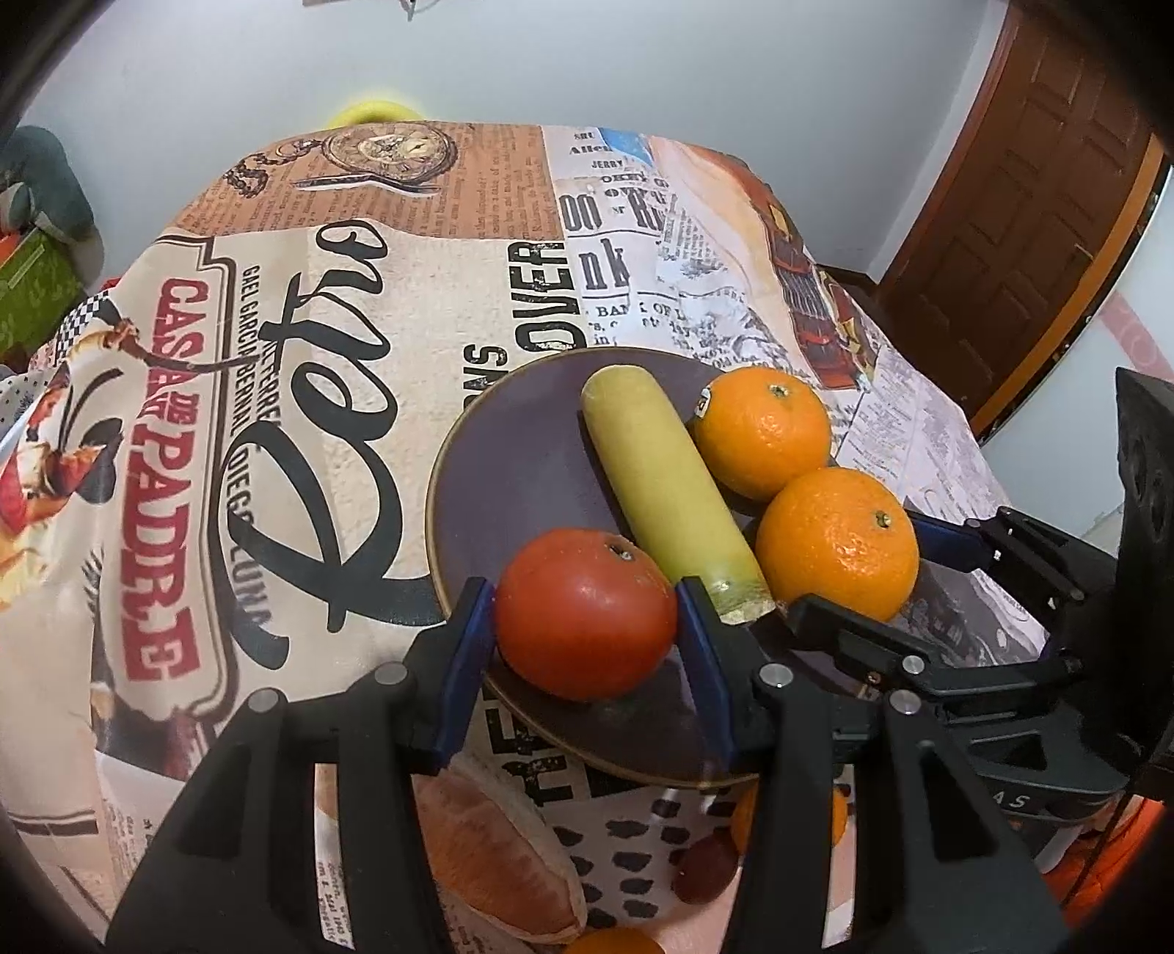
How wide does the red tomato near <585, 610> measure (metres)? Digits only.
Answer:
0.045
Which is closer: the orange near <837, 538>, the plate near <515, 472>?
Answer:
orange
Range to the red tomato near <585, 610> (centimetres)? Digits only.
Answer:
9.9
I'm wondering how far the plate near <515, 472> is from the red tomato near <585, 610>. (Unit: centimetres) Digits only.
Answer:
8.4
